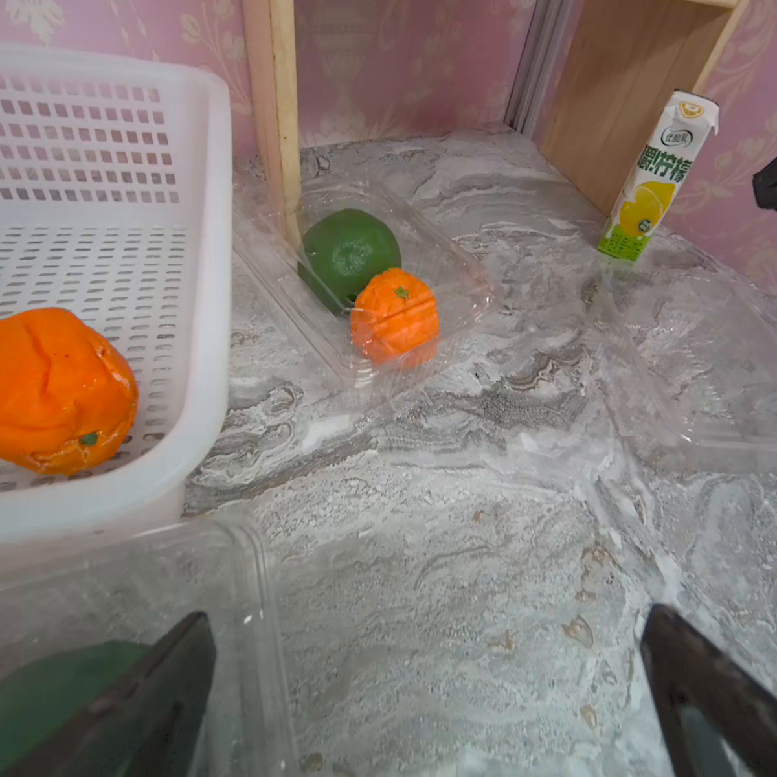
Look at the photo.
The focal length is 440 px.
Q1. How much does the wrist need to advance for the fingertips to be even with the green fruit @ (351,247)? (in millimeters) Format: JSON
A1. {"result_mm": 246}

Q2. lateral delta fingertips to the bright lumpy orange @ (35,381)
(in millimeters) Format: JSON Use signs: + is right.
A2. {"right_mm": -170}

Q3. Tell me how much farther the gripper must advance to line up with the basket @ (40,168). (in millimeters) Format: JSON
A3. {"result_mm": 302}

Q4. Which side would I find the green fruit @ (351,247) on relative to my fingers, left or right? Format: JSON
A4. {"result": "left"}

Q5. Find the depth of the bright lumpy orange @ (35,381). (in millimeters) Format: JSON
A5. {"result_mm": 188}

